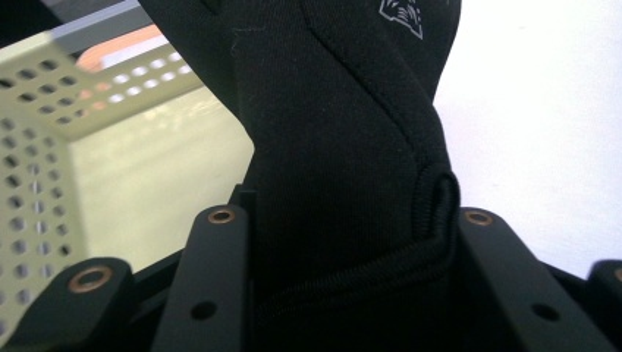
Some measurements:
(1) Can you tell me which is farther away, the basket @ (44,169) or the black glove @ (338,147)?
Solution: The basket.
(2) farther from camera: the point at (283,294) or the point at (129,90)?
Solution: The point at (129,90).
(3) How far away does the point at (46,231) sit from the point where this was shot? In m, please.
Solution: 0.210 metres.
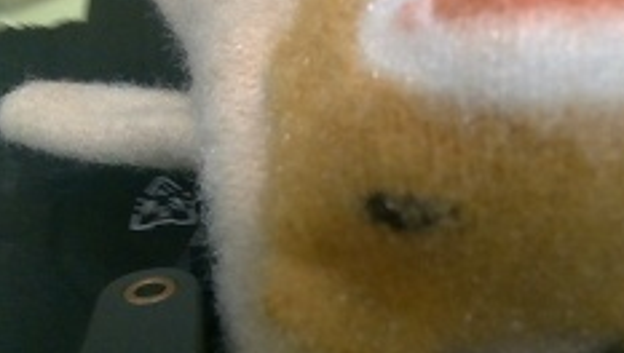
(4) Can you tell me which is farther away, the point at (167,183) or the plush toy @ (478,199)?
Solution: The point at (167,183).
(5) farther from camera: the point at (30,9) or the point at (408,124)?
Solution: The point at (30,9).
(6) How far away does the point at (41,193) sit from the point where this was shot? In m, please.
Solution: 0.154 metres.
